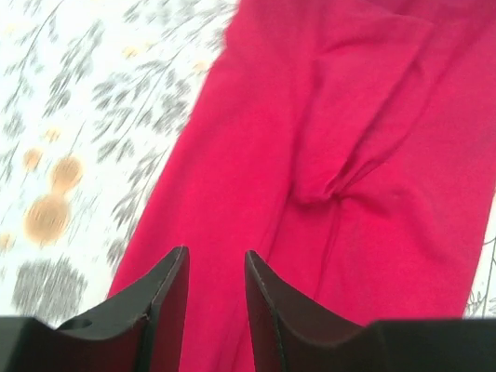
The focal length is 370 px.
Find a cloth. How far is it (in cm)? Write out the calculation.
Location: (315, 158)
Edges: (164, 167), (482, 241)
Apparent span = √((482 - 164)² + (241 - 167)²) = 326 px
Physical span ≈ 22.1 cm
Depth = focal length × physical span / apparent span = 370 × 22.1 / 326 = 25.1 cm
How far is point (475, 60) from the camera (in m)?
0.247
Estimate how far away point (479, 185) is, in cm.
23.6
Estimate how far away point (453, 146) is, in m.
0.238
